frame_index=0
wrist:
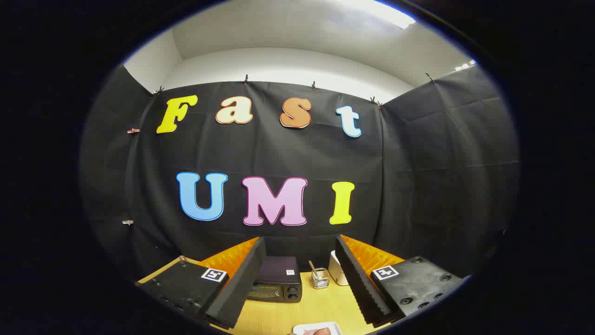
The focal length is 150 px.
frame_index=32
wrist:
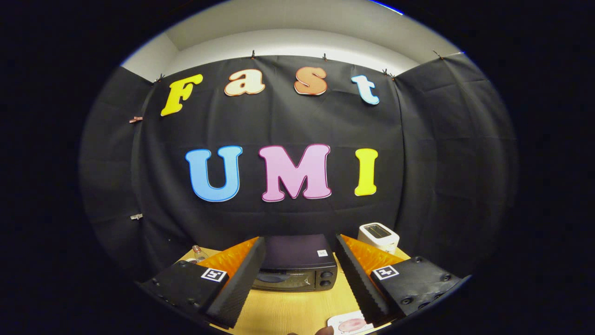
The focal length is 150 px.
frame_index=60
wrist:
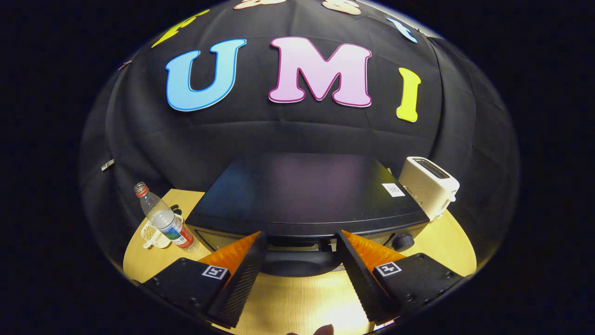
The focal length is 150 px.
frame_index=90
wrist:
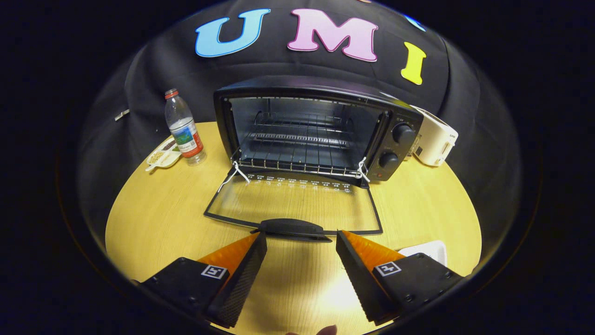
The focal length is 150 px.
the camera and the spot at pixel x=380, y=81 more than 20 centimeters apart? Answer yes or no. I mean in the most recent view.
yes

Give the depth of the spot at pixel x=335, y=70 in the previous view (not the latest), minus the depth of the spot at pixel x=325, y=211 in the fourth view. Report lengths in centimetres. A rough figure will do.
13 centimeters

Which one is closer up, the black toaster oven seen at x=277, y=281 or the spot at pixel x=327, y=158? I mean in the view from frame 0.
the black toaster oven seen at x=277, y=281

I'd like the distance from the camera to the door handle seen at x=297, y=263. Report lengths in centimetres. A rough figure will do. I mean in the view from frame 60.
around 12 centimeters

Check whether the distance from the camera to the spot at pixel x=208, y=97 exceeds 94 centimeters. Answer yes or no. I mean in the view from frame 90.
no

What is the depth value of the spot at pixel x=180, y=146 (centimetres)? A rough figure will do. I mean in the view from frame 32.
around 66 centimeters

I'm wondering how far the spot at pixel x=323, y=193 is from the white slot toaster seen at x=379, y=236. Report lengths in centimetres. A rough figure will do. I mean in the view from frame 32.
around 38 centimeters

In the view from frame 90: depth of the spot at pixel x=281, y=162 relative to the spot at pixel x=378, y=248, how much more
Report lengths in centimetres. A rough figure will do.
around 18 centimeters

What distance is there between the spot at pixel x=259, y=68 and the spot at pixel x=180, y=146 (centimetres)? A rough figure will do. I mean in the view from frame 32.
around 71 centimeters

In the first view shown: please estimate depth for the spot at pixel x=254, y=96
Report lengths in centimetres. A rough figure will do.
around 86 centimeters

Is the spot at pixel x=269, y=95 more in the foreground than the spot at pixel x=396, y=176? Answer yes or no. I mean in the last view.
yes

